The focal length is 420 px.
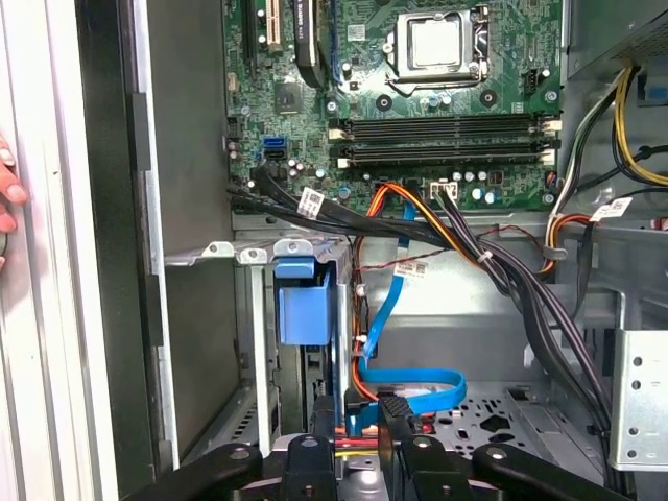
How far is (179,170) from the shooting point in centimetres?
24.1

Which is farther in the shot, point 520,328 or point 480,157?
point 520,328

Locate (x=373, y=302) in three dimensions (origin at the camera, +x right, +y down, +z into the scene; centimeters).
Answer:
(3.4, 3.7, 34.1)

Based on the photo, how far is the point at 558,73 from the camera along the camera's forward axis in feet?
0.958

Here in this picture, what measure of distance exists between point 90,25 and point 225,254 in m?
0.106

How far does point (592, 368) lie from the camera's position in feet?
0.697

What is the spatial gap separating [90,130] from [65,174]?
0.769 feet

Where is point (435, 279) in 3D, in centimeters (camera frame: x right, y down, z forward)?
(8.4, 1.8, 33.5)

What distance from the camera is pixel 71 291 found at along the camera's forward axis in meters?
0.370

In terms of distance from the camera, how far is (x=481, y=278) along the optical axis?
331 mm

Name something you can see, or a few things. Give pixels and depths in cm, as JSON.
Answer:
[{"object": "motherboard", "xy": [418, 94], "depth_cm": 30.3}]

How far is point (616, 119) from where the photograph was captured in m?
0.270

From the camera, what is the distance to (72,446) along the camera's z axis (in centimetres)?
38.5

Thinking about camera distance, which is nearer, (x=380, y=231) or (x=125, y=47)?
(x=125, y=47)

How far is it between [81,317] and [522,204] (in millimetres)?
385

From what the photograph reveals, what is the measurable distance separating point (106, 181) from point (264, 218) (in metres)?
0.169

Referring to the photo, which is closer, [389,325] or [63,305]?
[389,325]

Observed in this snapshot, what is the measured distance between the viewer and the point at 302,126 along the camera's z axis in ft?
1.030
